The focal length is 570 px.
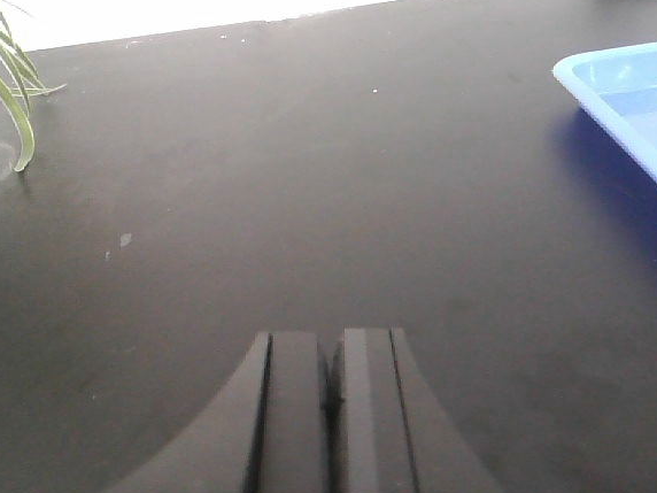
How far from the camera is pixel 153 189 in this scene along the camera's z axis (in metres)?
0.440

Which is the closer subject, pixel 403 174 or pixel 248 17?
pixel 403 174

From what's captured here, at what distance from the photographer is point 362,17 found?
713 millimetres

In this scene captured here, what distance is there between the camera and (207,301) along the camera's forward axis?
0.328 metres

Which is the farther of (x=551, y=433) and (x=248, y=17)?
(x=248, y=17)

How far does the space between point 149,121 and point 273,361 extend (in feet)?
1.618

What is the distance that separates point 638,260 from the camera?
12.00 inches

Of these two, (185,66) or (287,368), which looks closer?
(287,368)

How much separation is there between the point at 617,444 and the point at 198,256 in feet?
0.823

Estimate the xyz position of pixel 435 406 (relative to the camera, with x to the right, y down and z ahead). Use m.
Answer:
(0.017, 0.025, 0.090)

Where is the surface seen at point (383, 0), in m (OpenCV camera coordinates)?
(0.074, -0.334, 0.756)

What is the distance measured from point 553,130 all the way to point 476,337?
8.65 inches

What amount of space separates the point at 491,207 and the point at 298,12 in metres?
0.519

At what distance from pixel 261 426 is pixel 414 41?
0.603 m

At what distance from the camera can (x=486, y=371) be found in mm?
262

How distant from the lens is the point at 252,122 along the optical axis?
1.684 ft

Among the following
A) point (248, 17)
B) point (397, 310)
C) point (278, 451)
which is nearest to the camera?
point (278, 451)

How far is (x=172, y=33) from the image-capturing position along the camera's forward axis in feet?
2.497

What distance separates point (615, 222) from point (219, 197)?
0.264m

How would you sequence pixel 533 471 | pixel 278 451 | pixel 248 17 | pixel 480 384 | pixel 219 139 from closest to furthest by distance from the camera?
pixel 278 451
pixel 533 471
pixel 480 384
pixel 219 139
pixel 248 17

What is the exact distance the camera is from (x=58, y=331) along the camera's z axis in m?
0.324

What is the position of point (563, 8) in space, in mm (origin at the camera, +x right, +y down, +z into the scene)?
(269, -272, 639)

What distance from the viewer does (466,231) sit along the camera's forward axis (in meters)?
0.344
